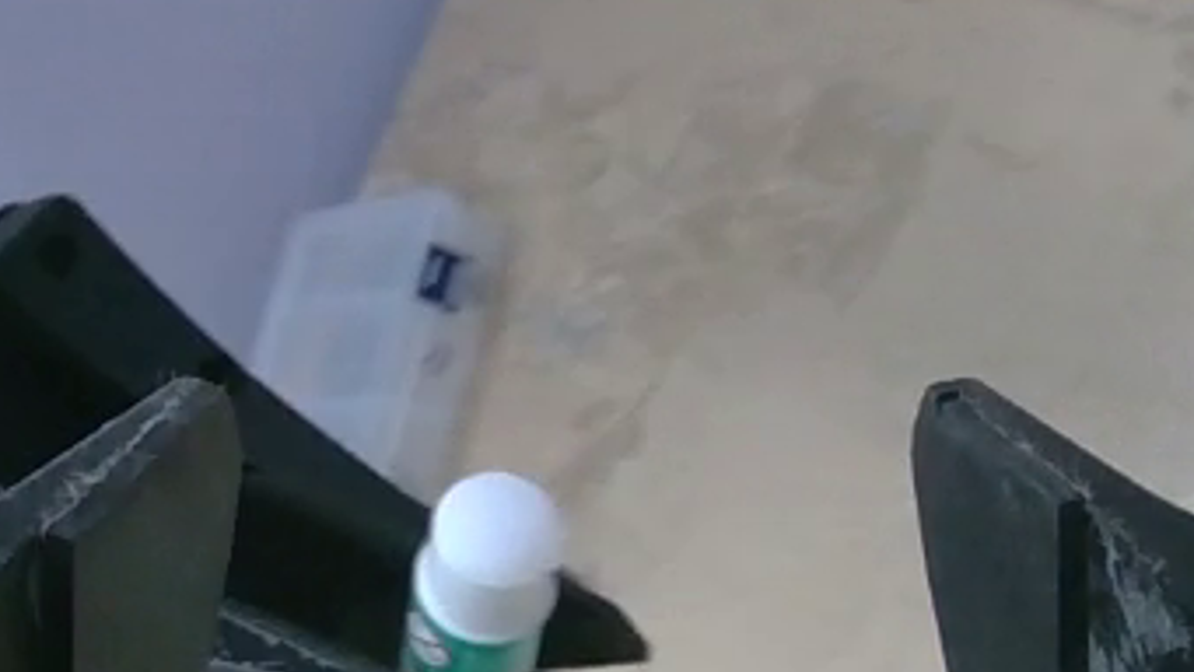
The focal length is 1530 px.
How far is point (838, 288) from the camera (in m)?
0.55
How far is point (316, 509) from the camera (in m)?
0.24
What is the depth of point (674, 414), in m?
0.59
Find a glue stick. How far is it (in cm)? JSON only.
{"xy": [484, 575], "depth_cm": 20.6}
